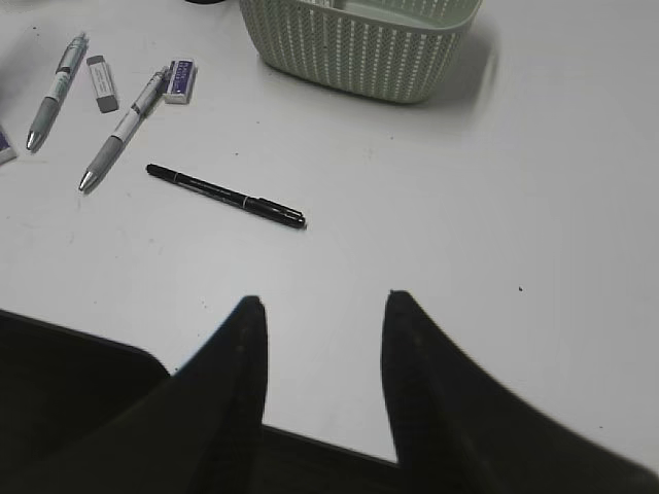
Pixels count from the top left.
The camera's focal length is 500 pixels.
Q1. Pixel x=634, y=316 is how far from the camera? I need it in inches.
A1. 13.6 in

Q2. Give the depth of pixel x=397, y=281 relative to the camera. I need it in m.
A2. 0.357 m

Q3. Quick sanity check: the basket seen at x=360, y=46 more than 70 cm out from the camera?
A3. No

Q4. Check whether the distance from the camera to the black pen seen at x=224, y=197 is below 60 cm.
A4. Yes

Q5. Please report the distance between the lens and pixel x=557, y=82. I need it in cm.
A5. 46.3 cm

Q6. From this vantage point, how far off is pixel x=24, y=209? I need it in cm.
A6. 38.7 cm

